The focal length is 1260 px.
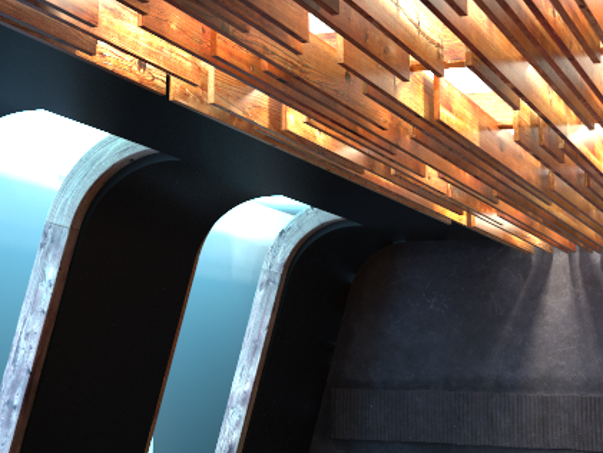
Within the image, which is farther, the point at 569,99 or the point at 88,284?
the point at 88,284

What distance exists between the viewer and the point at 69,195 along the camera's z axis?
24.0 ft

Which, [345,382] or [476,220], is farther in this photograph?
[345,382]

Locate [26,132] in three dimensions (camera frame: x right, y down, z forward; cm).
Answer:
(-200, -67, 899)

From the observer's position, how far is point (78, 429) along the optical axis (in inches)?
310

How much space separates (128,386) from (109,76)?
142 inches

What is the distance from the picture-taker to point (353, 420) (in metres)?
11.7

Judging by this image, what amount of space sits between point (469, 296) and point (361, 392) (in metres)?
1.31

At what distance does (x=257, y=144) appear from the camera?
22.0 ft

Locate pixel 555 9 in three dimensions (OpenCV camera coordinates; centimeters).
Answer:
(81, -69, 406)

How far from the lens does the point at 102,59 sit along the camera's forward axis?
4507 mm

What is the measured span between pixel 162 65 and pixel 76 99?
3.99 feet

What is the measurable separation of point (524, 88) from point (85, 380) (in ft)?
12.8

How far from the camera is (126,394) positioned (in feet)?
27.4

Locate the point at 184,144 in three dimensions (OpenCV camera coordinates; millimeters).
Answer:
(-628, -439, 6702)

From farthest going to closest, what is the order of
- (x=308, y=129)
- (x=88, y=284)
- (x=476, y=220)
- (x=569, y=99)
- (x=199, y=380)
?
(x=199, y=380)
(x=476, y=220)
(x=88, y=284)
(x=308, y=129)
(x=569, y=99)

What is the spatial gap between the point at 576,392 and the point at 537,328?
0.60m

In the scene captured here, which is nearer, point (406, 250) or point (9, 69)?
point (9, 69)

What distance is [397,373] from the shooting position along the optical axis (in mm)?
11639

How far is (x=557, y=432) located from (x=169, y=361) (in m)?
3.84

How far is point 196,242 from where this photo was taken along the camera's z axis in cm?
874

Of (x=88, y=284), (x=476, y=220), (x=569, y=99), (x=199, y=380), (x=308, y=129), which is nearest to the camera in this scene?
(x=569, y=99)

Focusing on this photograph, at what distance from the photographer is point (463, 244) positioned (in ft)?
37.9
